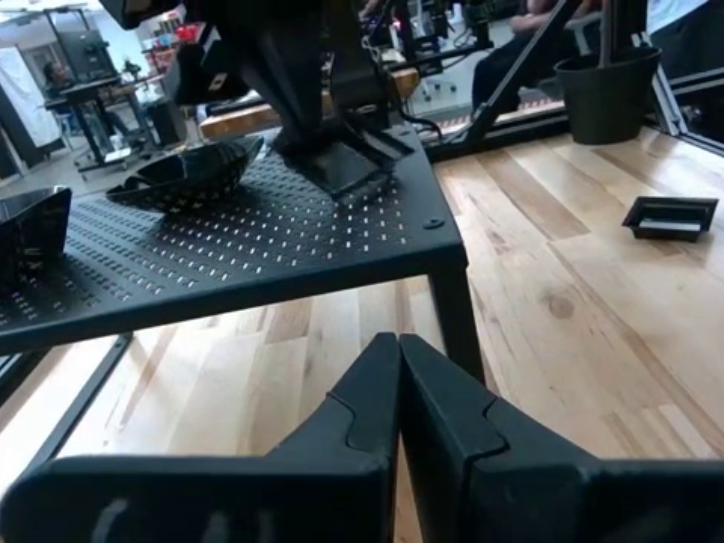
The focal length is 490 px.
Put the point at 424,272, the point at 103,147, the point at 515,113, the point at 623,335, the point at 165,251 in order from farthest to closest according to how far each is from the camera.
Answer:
1. the point at 103,147
2. the point at 515,113
3. the point at 623,335
4. the point at 165,251
5. the point at 424,272

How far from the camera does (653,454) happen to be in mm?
242

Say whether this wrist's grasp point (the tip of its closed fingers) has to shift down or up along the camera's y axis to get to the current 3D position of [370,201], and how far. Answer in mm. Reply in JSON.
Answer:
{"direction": "up", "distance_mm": 57}

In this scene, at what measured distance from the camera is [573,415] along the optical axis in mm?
275

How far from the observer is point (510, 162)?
2.200 ft

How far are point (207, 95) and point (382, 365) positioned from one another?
308 mm

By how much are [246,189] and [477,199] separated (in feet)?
1.091

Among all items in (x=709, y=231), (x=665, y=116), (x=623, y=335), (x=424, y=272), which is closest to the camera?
(x=424, y=272)

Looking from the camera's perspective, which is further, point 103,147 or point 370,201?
point 103,147

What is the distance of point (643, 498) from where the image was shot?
1.40 inches

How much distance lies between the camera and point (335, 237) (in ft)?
0.732

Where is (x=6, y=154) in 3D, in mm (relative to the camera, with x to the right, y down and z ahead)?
(-2596, -855, 3530)

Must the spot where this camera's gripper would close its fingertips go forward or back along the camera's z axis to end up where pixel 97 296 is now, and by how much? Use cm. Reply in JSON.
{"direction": "forward", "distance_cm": 11.6}

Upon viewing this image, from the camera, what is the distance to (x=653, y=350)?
30.4 centimetres

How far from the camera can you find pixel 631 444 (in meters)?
0.250

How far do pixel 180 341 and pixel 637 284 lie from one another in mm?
388

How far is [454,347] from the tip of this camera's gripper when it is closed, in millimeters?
116

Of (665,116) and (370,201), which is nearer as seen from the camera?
(370,201)

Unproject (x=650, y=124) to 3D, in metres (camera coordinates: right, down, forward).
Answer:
(0.398, -0.203, 0.672)

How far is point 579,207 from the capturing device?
0.500 m

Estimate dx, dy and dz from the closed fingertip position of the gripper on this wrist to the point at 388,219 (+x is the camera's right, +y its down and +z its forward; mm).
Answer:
(3, -44, 118)

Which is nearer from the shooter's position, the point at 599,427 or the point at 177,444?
the point at 599,427

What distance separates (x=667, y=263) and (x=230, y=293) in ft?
1.126

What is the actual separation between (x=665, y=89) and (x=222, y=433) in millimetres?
673

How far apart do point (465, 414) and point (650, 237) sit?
1.379ft

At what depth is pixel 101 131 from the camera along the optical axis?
3.646 metres

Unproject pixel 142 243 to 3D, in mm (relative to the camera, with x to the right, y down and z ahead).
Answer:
(-126, -16, 279)
